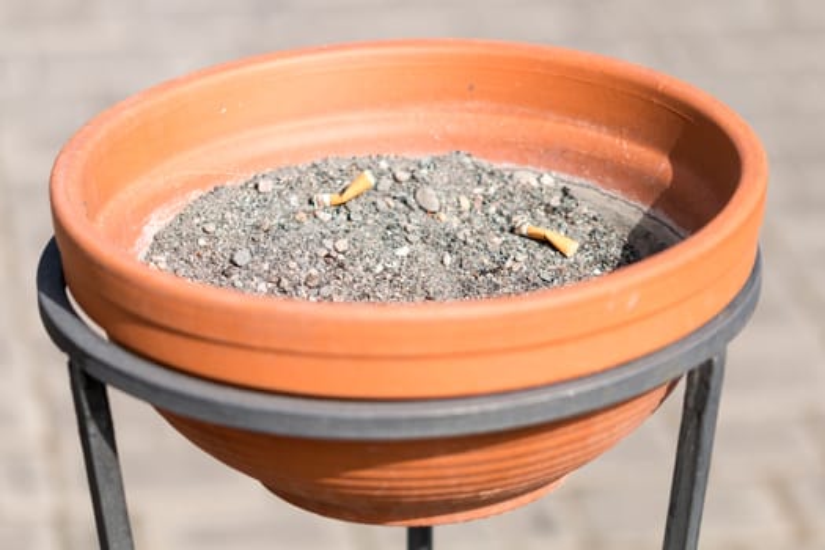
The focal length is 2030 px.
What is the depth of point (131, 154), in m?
0.909
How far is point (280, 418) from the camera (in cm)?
77.8
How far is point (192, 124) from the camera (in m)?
0.937
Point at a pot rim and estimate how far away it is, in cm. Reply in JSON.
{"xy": [421, 310], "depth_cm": 75.9}
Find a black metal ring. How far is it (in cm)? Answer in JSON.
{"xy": [371, 415], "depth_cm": 77.2}
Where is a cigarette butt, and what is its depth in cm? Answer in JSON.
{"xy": [546, 236], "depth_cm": 91.4}
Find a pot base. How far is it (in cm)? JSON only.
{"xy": [425, 514], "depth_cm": 86.6}
